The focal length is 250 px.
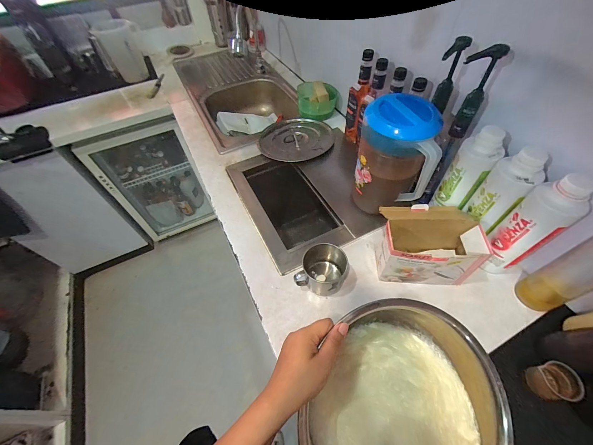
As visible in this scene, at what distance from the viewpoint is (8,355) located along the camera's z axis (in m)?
1.24

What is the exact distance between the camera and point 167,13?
1.42 meters

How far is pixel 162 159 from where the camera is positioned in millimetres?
1572

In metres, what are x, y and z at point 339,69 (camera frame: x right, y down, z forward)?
(0.169, -0.614, 1.026)

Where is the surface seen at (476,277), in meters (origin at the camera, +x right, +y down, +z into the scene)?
(0.417, 0.127, 0.593)

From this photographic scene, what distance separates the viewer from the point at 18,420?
1.00m

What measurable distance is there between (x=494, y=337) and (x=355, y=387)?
1.053ft

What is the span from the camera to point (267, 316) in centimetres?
56.0

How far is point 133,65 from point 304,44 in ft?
2.73

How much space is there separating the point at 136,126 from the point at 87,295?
1052mm

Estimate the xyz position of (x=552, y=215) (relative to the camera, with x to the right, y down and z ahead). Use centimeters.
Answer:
(43.7, -1.1, 43.7)

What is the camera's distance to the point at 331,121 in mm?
1010

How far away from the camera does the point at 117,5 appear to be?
1398mm

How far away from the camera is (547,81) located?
0.44 meters

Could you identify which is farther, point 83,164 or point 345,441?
point 83,164

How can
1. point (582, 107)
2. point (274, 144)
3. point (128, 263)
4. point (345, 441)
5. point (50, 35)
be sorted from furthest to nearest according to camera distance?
point (128, 263)
point (50, 35)
point (274, 144)
point (582, 107)
point (345, 441)

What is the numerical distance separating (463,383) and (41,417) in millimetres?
1601

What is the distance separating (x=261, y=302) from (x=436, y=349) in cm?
35.1

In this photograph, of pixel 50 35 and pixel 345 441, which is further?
pixel 50 35

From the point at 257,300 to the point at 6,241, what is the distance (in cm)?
172.1

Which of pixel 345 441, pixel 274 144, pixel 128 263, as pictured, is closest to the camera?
pixel 345 441

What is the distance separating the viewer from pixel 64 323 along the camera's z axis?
1.38m

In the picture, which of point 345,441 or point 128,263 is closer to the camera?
point 345,441
